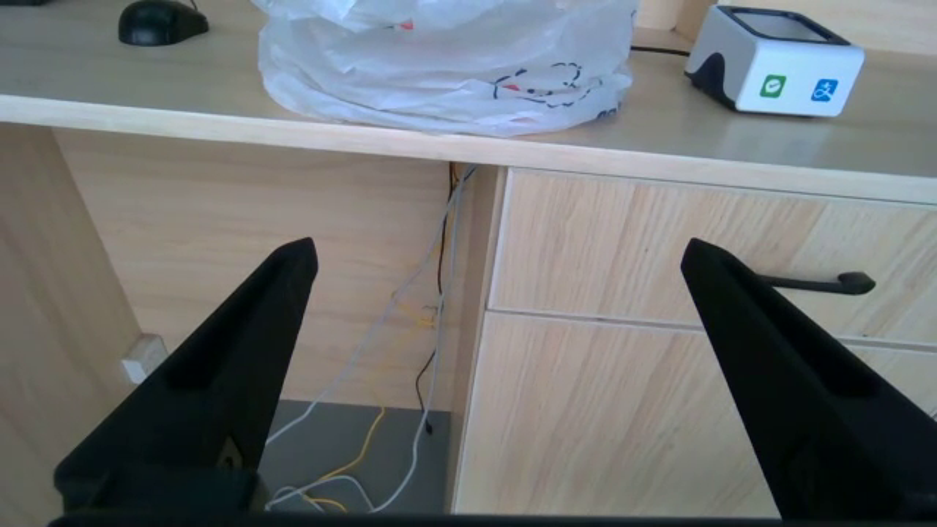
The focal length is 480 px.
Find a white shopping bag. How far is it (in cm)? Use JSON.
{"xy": [438, 59], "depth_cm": 26.4}
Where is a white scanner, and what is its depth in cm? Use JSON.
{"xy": [775, 62], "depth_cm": 36.6}
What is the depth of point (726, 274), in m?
0.109
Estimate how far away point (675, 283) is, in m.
0.364
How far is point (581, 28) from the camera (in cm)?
27.7
